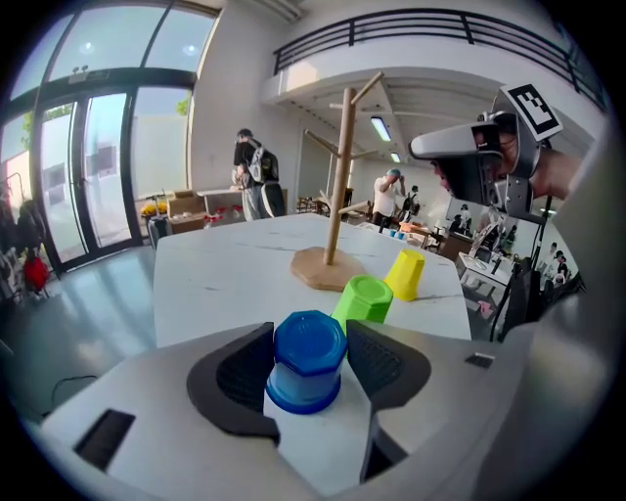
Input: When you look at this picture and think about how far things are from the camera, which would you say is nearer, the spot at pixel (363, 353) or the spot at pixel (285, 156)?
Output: The spot at pixel (363, 353).
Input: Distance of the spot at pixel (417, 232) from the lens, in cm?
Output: 395.2 cm.
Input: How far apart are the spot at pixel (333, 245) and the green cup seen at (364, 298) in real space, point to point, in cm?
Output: 16.7 cm.
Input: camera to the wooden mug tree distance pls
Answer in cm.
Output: 24.2 cm.
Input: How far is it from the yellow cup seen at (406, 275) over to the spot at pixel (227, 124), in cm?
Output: 296.2 cm.
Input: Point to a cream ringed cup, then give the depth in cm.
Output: Not in this picture.
